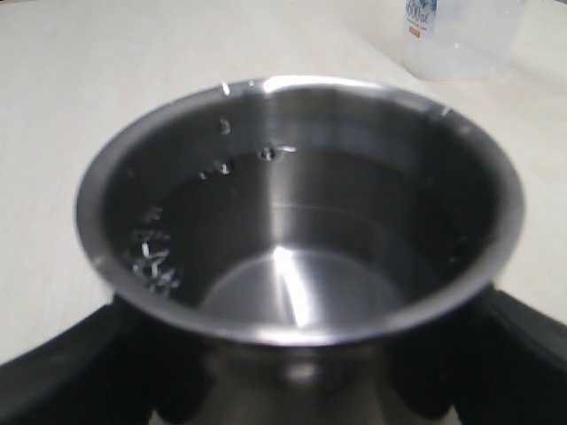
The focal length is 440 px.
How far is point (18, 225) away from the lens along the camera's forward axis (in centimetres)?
19.9

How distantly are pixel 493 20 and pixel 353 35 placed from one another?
0.420 ft

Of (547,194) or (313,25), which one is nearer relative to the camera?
(547,194)

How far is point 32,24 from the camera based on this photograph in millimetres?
425

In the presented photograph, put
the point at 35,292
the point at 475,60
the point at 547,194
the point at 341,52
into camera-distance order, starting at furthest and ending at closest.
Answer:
1. the point at 341,52
2. the point at 475,60
3. the point at 547,194
4. the point at 35,292

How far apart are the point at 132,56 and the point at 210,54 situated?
0.206 feet

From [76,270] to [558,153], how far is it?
0.24 meters

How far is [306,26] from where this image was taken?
1.317 feet

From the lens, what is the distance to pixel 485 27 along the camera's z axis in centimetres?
27.8

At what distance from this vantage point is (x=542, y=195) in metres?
0.20

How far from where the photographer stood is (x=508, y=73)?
12.23 inches

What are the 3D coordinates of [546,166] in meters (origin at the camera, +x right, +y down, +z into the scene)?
(0.133, -0.014, 0.222)

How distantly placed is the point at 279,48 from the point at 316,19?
79mm

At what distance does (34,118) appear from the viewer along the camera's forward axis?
27.6cm

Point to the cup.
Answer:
[300,142]

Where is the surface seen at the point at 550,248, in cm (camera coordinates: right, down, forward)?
(10.9, 2.2, 17.9)

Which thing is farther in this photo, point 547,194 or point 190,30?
point 190,30

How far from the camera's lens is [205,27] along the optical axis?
40.4cm
